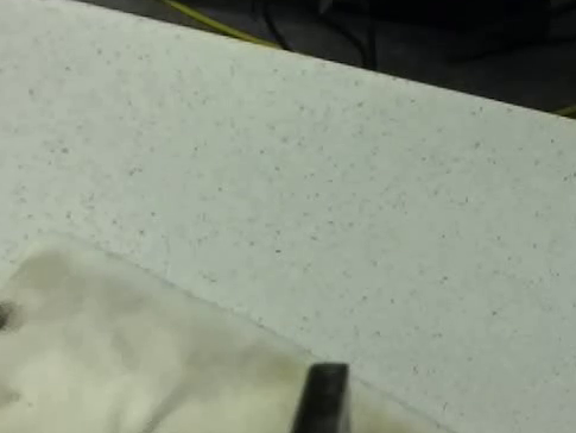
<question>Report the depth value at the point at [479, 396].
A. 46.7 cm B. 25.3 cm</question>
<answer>A. 46.7 cm</answer>
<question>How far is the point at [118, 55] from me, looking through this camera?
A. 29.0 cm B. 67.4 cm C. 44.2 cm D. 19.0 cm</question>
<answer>C. 44.2 cm</answer>
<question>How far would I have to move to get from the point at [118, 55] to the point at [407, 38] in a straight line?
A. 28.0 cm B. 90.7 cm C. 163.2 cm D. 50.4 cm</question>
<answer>B. 90.7 cm</answer>
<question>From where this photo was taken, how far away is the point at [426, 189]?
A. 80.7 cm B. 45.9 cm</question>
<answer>B. 45.9 cm</answer>
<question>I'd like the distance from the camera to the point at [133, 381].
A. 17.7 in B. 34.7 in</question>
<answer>A. 17.7 in</answer>
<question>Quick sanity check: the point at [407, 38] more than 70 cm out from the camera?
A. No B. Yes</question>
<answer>B. Yes</answer>
